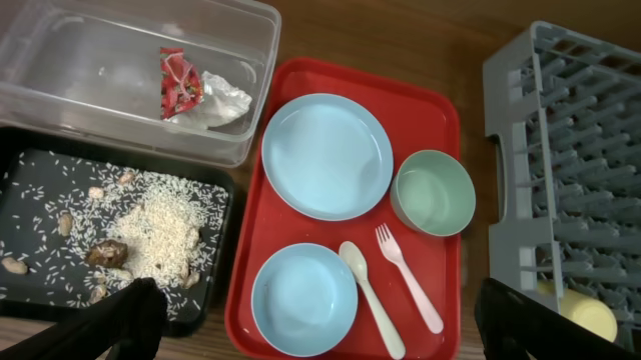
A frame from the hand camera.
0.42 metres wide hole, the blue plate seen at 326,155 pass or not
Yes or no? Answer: Yes.
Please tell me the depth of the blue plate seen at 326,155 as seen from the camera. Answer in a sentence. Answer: The z-distance from the camera to the blue plate seen at 326,155 is 46.1 centimetres.
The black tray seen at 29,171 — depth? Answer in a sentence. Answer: From the lens, the black tray seen at 29,171 is about 37.2 centimetres away.
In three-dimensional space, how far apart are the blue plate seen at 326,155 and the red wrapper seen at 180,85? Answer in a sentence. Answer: The segment joining the blue plate seen at 326,155 and the red wrapper seen at 180,85 has a length of 20.8 centimetres.
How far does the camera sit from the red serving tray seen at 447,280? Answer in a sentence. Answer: The z-distance from the camera to the red serving tray seen at 447,280 is 44.7 centimetres.
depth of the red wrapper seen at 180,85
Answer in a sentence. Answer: The depth of the red wrapper seen at 180,85 is 40.2 centimetres.
